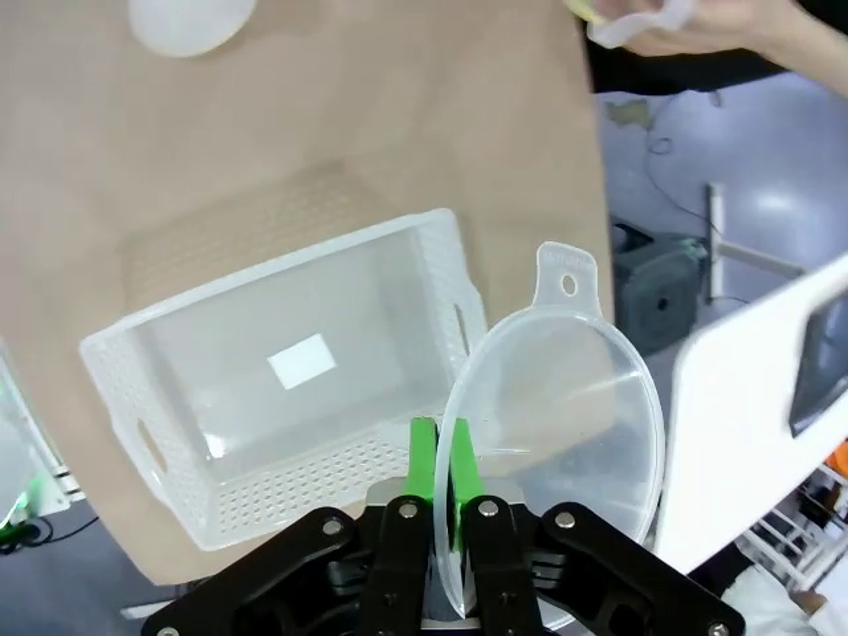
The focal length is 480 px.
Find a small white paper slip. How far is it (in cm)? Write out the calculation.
Location: (301, 359)
Opposite edges: (276, 375), (328, 348)
Apparent size = sqrt((328 - 276)^2 + (375 - 348)^2) = 59 px
Actual size ≈ 5.3 cm
Distance from the camera = focal length * actual size / apparent size = 480 * 5.3 / 59 = 43.1 cm
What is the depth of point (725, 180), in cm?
160.6
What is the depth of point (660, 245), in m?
1.13
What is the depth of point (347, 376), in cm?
43.0
